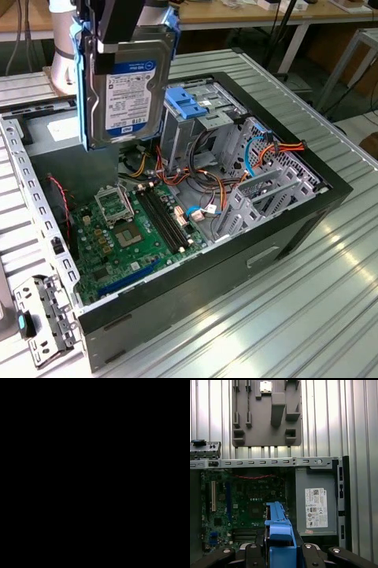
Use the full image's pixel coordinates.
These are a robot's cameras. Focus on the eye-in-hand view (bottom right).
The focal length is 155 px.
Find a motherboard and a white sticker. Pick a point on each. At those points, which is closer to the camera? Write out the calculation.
Motherboard: at (245, 501), depth ≈ 44.8 cm
White sticker: at (316, 501), depth ≈ 30.6 cm
Comparison: 30.6 < 44.8
Closer: white sticker
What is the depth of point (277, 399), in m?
0.325
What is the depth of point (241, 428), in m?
0.464
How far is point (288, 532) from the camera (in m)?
0.119
